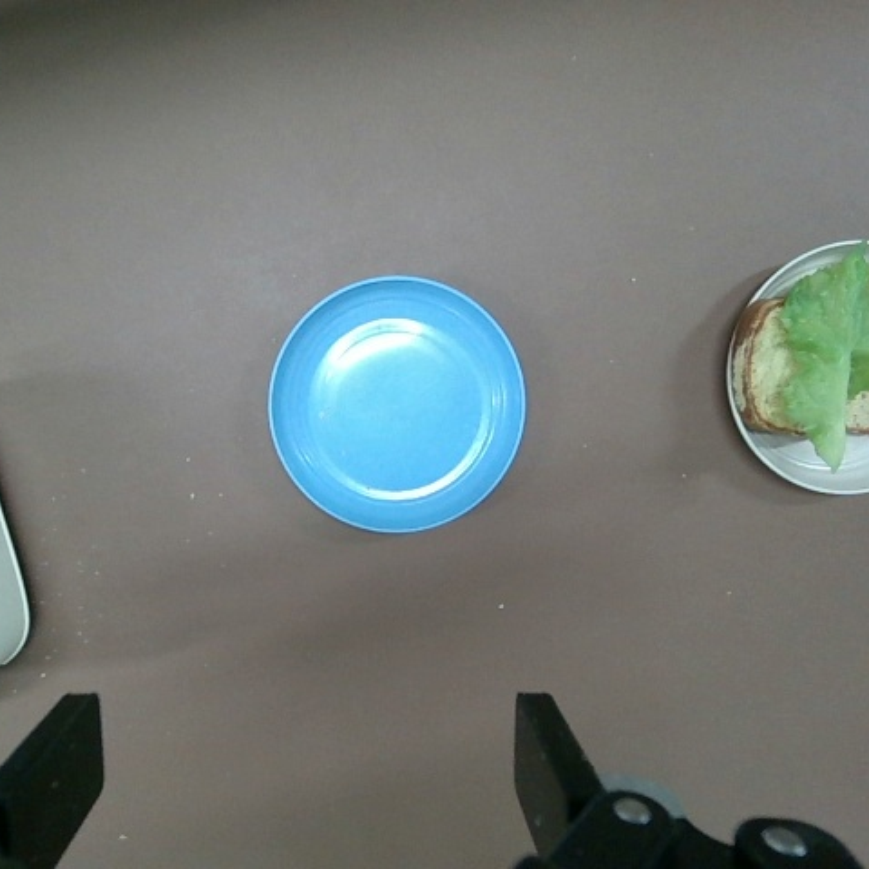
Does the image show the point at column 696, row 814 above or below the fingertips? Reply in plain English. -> The point at column 696, row 814 appears below the fingertips in the image.
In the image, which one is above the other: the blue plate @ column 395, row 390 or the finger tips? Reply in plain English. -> In the image, the blue plate @ column 395, row 390 is above the finger tips.
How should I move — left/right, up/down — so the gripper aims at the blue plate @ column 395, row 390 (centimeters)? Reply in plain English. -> Move 4 cm right and 7 cm up.
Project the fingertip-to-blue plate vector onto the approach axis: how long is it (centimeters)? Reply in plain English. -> Approx. 40 cm.
